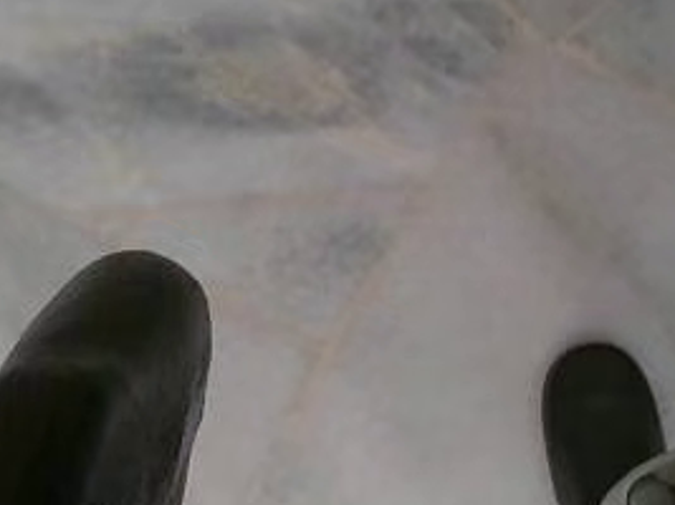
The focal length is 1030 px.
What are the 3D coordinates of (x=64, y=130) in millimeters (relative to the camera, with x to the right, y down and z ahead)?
(-172, -78, 672)

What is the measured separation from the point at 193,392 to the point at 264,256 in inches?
21.15

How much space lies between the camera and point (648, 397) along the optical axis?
0.591 m

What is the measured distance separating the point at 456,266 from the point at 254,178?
137 mm

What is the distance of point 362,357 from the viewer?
24.93 inches

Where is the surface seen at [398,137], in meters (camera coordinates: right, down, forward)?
(0.038, -0.070, 0.632)

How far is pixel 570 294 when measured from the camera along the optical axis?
612 millimetres

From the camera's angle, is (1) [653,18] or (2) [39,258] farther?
(2) [39,258]

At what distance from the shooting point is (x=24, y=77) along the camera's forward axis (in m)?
0.679

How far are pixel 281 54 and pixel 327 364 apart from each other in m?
0.194

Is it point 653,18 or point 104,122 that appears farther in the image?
point 104,122

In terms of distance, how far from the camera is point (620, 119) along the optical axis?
0.609m

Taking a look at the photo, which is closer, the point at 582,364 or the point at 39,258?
the point at 582,364

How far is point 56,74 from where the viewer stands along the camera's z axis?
0.674 m

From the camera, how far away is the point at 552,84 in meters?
0.617

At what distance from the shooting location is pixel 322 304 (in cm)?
63.8

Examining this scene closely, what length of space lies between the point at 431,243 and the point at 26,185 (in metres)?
0.262

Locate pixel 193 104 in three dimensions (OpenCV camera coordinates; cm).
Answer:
(-8.9, -9.3, 65.6)

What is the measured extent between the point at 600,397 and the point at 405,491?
0.132 meters

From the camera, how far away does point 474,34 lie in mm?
626

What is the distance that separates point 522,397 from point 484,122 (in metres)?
0.168
